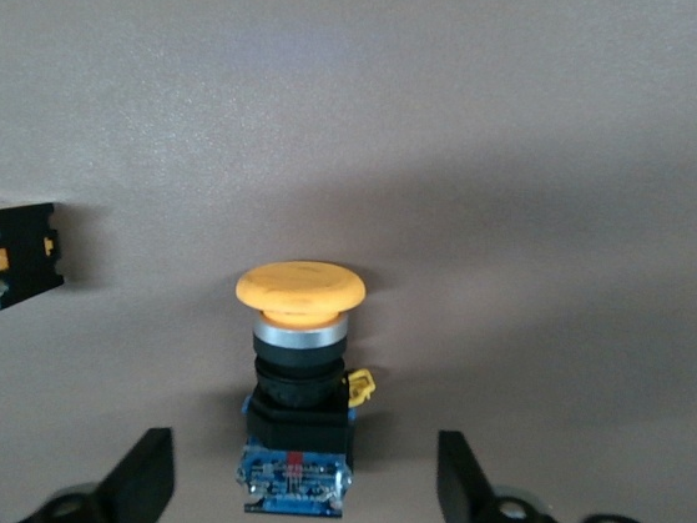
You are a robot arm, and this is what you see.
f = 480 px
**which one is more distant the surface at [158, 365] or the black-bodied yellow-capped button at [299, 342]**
surface at [158, 365]

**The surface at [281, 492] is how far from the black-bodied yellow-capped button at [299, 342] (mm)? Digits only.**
52

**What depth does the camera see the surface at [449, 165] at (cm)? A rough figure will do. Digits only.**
16

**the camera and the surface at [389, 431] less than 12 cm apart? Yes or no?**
no

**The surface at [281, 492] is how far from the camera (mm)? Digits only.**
152

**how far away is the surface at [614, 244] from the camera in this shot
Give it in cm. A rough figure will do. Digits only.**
16

